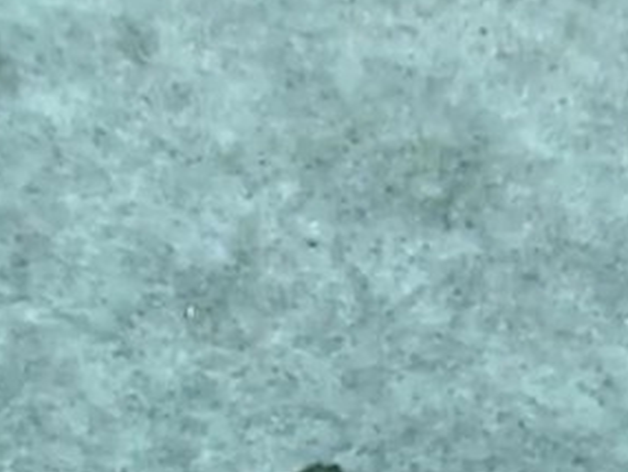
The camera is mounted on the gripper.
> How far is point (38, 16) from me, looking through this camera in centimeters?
14.8
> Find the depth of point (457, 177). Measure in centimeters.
13.9
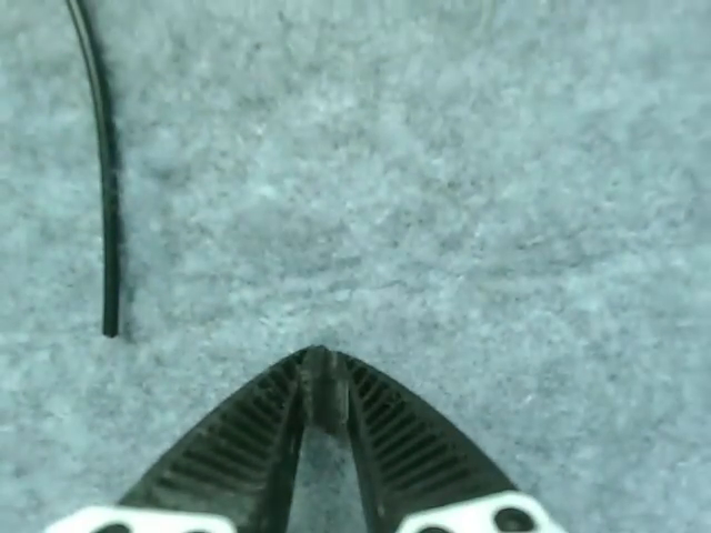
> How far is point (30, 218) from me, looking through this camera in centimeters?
11.7
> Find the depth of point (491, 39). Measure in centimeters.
10.9
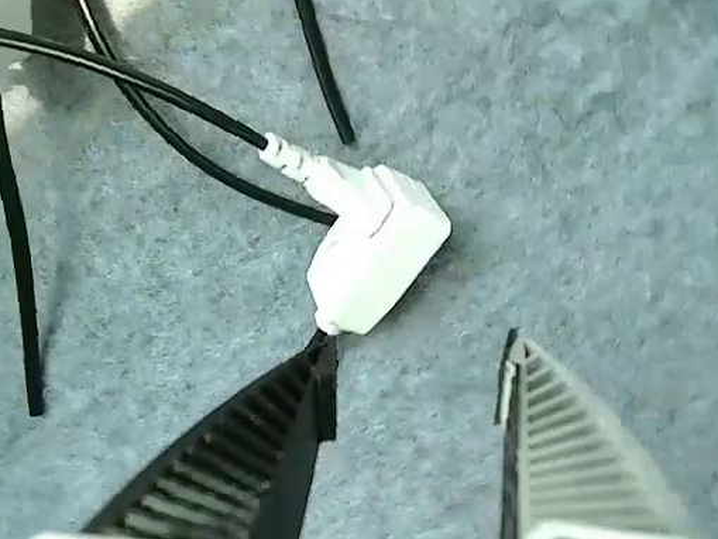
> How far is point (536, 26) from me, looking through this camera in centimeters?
19.1
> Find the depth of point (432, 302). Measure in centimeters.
22.4
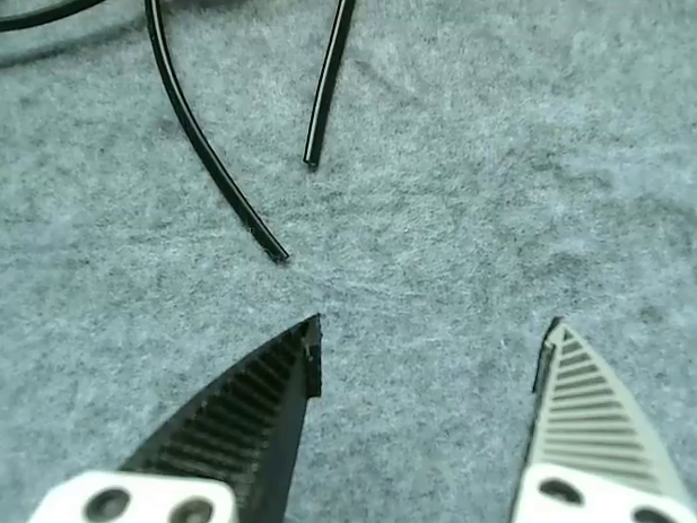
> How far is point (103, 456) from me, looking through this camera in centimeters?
14.5
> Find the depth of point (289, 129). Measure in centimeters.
15.8
